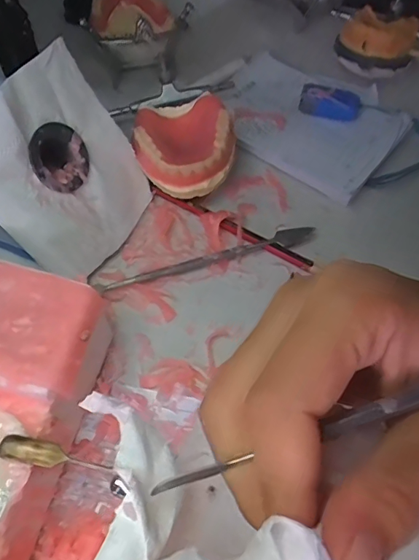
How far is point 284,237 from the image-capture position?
0.312 m

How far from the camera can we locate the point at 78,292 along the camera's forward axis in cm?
22.4

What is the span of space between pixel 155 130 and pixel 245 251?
0.103 m

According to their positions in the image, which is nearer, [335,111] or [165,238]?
[165,238]

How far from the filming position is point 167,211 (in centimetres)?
33.0

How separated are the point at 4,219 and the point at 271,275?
167 millimetres

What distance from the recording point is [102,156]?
293mm

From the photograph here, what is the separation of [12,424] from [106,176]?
166 millimetres

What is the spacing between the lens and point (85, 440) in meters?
0.245

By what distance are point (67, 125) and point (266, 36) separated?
0.292 m

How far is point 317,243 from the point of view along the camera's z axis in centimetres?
31.2

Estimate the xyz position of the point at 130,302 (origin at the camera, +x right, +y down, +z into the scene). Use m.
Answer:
(-0.051, 0.015, 0.291)

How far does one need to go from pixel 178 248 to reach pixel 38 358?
0.136m

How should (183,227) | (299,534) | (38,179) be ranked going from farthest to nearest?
(183,227) → (38,179) → (299,534)

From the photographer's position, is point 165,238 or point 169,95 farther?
point 169,95

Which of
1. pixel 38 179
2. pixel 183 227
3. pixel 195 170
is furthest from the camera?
pixel 183 227

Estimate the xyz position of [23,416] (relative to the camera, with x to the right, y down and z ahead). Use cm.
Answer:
(-8.4, 6.1, 20.2)

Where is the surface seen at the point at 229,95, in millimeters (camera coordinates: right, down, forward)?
(16, -152, 375)

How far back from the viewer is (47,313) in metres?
0.217

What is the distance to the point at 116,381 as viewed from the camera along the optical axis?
0.868ft

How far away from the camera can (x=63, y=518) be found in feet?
0.736

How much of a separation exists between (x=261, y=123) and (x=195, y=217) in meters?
0.106

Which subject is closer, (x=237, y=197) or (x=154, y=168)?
(x=154, y=168)
